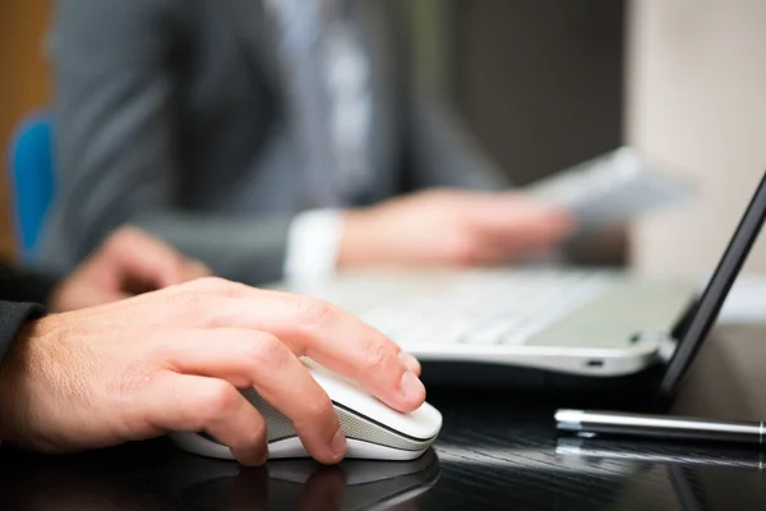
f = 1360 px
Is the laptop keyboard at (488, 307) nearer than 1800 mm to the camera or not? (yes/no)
yes
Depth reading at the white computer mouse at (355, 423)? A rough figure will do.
569 mm
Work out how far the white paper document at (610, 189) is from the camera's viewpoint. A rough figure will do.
997 mm
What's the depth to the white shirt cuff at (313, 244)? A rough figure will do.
1151 mm
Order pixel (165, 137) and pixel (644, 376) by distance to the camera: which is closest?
pixel (644, 376)
